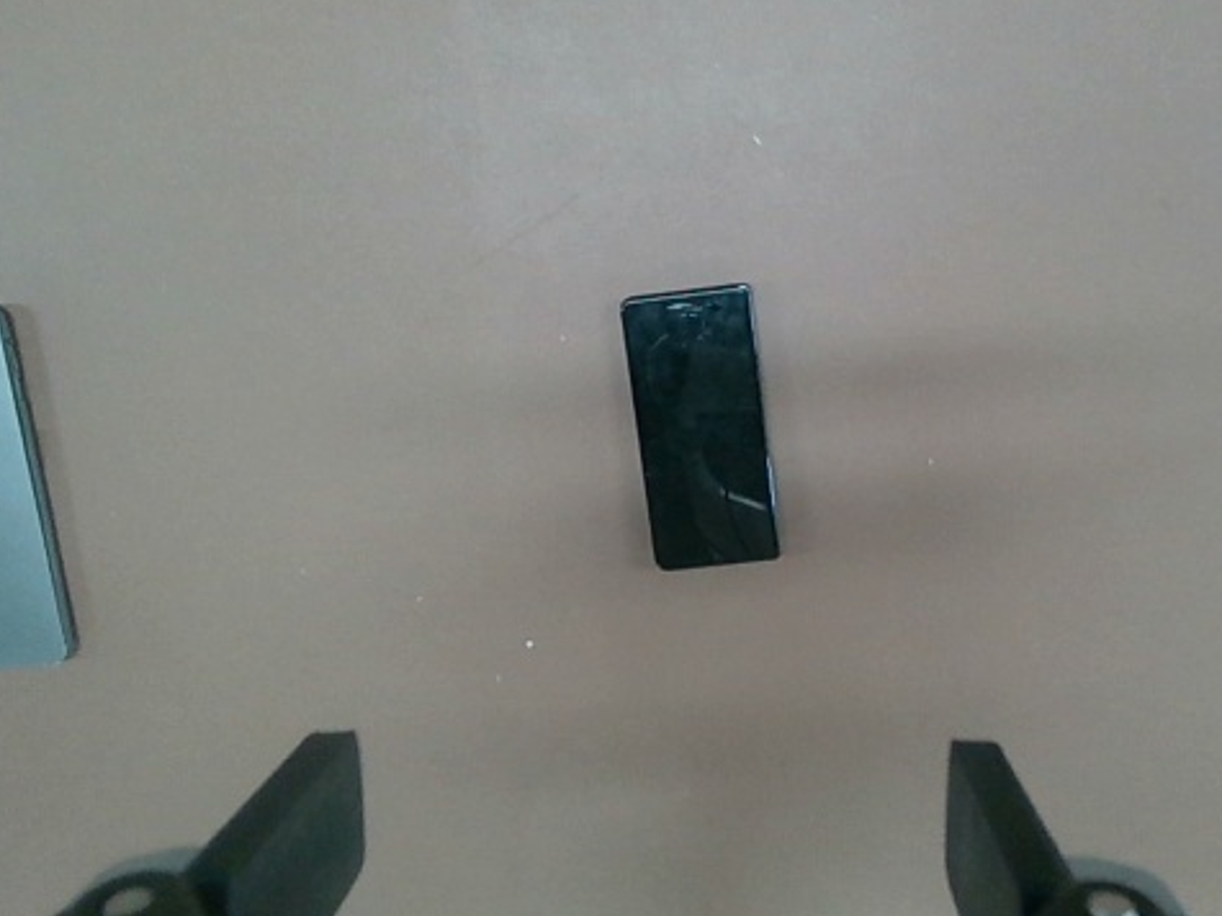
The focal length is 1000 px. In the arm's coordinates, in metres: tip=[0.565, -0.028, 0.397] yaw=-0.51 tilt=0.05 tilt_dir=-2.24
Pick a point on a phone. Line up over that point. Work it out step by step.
Phone: at (698, 425)
Going straight down, the gripper lands at: (707, 394)
Offset right in the image ≈ -0.006 m
Offset up in the image ≈ -0.018 m
Image right, in the arm's axes = (cos(yaw), sin(yaw)) = (cos(-0.51), sin(-0.51)) = (0.873, -0.488)
Image up, in the arm's axes = (-sin(yaw), cos(yaw)) = (0.488, 0.873)
Move = offset right × image right + offset up × image up = -0.006 × (0.873, -0.488) + (-0.018) × (0.488, 0.873) = (-0.014, -0.013) m
Goal = tip + move = (0.565, -0.028) + (-0.014, -0.013) = (0.551, -0.041) m
Distance to move = √((-0.014)² + (-0.013)²) = 0.019 m
Lined up already (within 0.02 m)? 0.019 < 0.02, so yes
